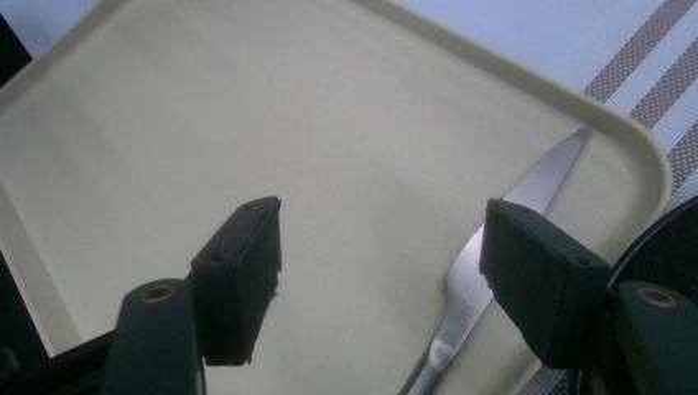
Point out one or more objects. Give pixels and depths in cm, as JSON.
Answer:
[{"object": "tray", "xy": [247, 124], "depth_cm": 21.6}, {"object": "silver utensil", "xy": [539, 186], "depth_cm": 16.1}]

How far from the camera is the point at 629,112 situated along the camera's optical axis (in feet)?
0.548

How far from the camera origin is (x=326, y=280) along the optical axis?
17.3 centimetres

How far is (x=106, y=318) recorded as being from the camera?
195mm

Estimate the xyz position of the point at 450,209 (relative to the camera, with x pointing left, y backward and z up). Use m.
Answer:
(-0.048, -0.169, -0.006)

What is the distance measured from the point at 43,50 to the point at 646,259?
0.395 metres

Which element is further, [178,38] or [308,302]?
[178,38]

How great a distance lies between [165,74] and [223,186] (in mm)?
105

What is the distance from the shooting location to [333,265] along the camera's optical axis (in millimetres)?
175

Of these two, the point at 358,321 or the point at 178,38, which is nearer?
the point at 358,321

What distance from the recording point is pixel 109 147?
237mm

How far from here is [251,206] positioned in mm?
95

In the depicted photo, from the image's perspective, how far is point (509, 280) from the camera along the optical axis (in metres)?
0.087

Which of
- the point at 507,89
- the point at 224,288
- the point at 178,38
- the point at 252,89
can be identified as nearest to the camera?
the point at 224,288

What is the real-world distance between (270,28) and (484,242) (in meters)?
0.207

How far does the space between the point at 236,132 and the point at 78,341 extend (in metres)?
0.144

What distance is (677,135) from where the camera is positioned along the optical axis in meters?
0.158

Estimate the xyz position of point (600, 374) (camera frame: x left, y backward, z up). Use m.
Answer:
(-0.045, -0.064, -0.032)
